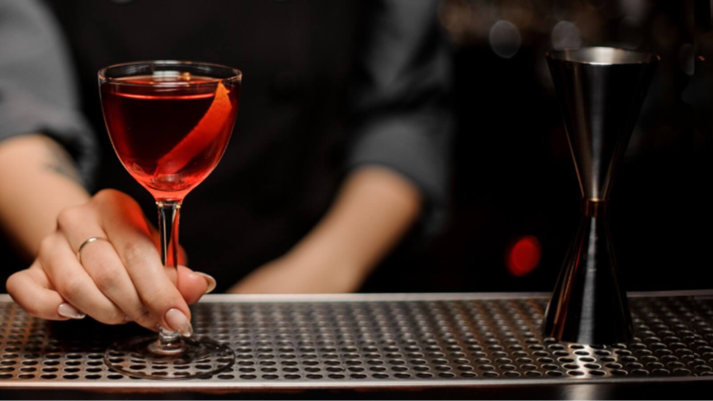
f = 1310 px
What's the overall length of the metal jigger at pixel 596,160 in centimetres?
about 14.0 cm
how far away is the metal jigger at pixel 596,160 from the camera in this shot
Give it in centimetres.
about 62.1 cm
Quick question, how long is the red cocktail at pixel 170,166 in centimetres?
about 14.7 cm
